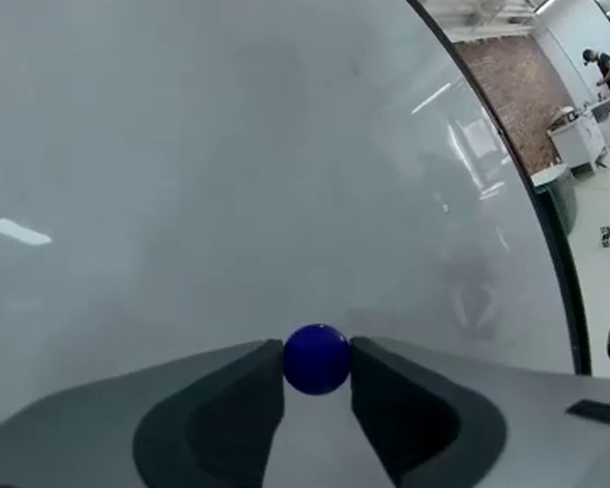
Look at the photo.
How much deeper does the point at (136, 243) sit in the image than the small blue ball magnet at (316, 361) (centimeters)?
6.0 centimeters
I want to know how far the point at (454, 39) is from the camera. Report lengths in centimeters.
304.5 centimeters
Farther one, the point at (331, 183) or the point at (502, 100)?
The point at (502, 100)
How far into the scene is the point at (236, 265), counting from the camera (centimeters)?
17.8 centimeters
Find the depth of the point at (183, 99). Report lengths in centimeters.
17.7 centimeters
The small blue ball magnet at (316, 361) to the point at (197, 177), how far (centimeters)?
14.8 centimeters
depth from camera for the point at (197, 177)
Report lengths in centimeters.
17.6 centimeters
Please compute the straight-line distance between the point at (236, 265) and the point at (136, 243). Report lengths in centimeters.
7.2 centimeters
